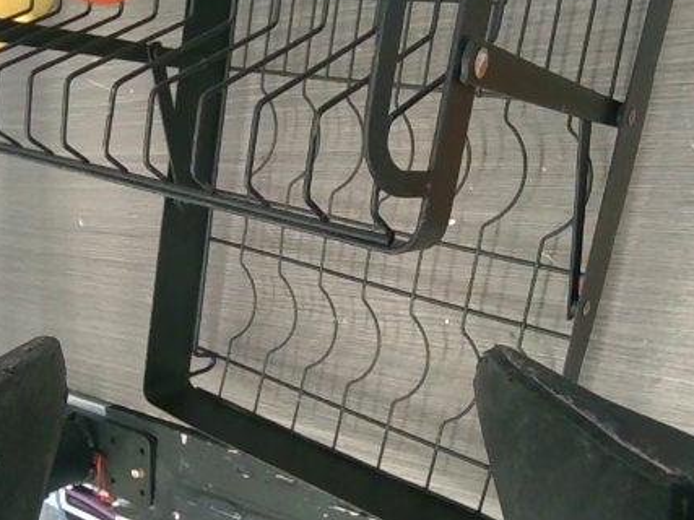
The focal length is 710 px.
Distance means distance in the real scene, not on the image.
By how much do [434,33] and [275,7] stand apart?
118 millimetres

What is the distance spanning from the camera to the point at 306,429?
0.500 m

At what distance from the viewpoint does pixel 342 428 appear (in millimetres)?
486

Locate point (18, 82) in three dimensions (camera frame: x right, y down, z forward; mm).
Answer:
(-328, -178, 674)

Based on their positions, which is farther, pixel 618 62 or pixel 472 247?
pixel 472 247

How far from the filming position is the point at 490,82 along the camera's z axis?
0.198 m

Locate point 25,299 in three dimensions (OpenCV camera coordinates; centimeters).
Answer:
(-33.6, 4.2, 70.4)

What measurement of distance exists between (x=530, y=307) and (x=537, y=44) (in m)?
0.148

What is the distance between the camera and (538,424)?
116 millimetres

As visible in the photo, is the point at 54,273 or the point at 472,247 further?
the point at 54,273

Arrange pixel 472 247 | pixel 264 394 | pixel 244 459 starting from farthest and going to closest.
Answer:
pixel 244 459, pixel 264 394, pixel 472 247

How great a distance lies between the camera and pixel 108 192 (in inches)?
24.44

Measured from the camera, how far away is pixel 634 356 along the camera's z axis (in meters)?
0.407

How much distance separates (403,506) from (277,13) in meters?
0.333

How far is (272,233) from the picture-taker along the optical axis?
0.503 m

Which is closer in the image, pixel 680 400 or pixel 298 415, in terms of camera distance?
pixel 680 400

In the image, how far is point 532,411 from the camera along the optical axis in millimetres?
119

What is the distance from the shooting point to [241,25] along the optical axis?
1.638 ft

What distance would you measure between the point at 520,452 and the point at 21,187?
677 mm

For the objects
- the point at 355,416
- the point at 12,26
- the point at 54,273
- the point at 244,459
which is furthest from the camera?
the point at 54,273

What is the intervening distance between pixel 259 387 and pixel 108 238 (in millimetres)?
219

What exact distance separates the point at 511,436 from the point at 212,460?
1.629 feet

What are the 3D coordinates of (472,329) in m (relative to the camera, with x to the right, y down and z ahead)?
(0.074, 0.042, 0.432)
